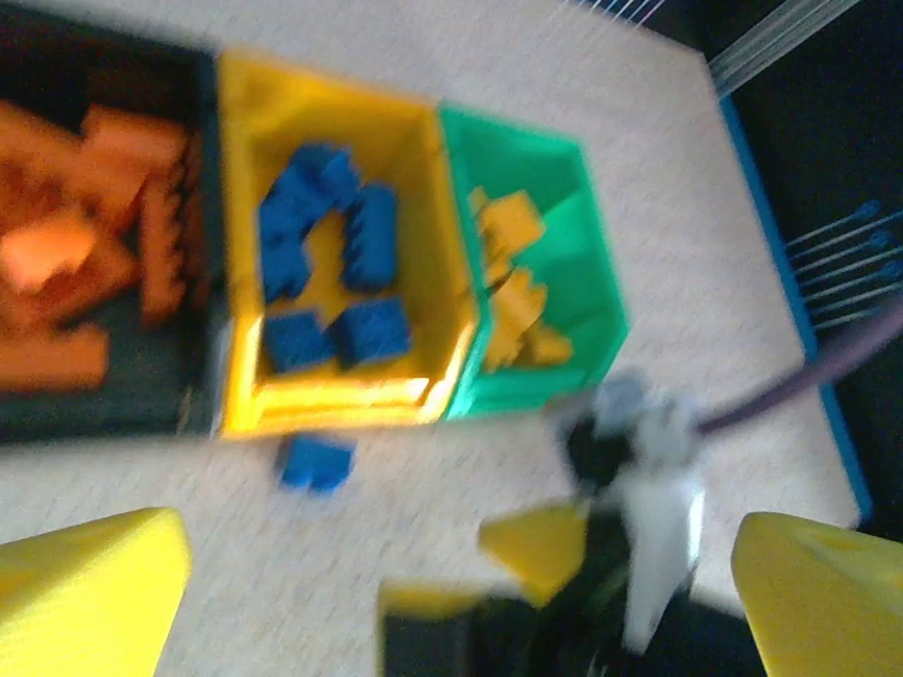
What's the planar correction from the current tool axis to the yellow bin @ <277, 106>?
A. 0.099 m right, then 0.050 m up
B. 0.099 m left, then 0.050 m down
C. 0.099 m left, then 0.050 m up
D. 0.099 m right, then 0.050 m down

C

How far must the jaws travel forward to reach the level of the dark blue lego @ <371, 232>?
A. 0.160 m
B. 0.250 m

B

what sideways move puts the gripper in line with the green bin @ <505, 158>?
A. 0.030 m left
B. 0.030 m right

B

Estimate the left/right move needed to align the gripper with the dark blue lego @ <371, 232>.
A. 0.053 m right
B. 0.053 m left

B

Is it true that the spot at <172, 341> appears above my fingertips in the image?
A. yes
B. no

A

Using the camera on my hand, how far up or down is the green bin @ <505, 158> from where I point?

0.012 m up

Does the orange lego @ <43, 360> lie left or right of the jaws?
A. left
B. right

A

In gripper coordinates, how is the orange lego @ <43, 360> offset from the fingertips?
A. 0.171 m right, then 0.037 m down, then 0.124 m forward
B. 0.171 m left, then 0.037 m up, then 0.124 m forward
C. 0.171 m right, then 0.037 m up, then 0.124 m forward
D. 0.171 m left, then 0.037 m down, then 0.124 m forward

D

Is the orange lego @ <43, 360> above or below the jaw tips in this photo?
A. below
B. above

B

